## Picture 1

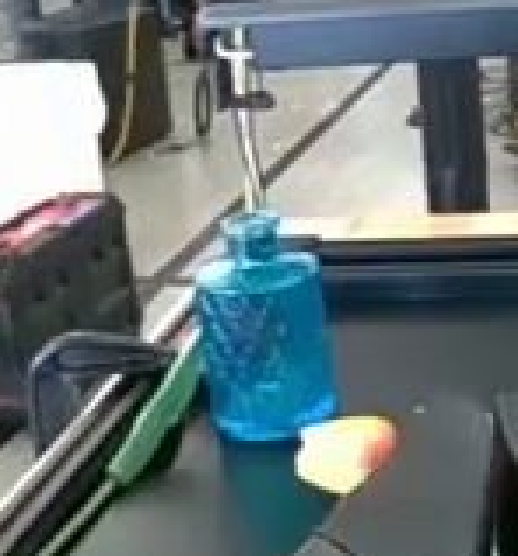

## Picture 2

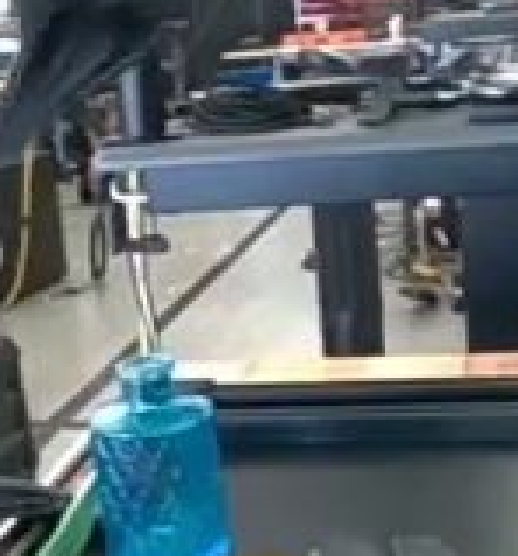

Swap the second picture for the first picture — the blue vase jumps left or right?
right
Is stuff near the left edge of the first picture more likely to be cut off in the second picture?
yes
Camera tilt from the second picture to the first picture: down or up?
down
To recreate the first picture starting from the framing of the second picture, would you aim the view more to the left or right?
left
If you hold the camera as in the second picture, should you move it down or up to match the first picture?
down
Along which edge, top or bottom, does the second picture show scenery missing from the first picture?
top
